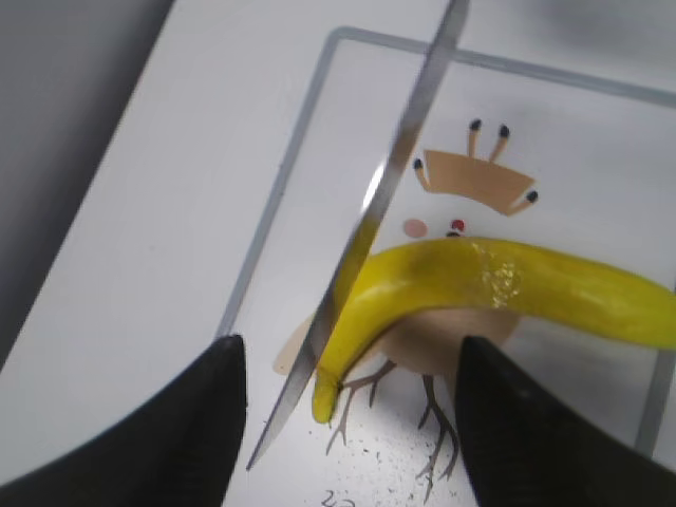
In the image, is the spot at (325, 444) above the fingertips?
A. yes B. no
B

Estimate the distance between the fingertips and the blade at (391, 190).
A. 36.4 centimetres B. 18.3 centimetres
B

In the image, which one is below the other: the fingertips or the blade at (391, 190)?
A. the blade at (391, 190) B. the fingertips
B

